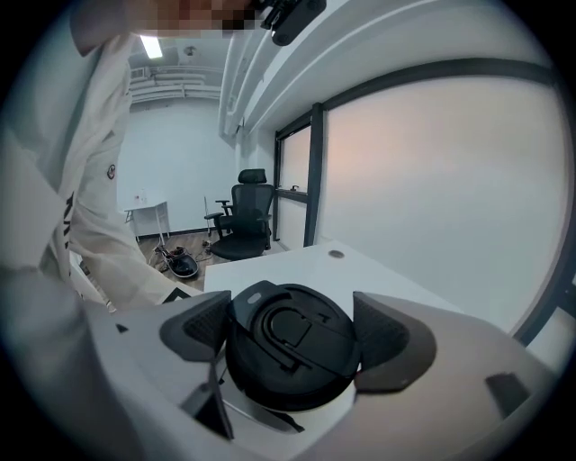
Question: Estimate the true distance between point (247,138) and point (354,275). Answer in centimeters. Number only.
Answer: 279.8

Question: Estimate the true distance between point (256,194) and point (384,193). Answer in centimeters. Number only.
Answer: 128.5

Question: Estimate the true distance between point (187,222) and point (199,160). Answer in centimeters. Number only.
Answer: 135.4

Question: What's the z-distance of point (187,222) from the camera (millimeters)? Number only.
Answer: 2593

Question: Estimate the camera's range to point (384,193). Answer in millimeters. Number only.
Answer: 749

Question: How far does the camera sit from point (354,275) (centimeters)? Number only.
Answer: 42.4

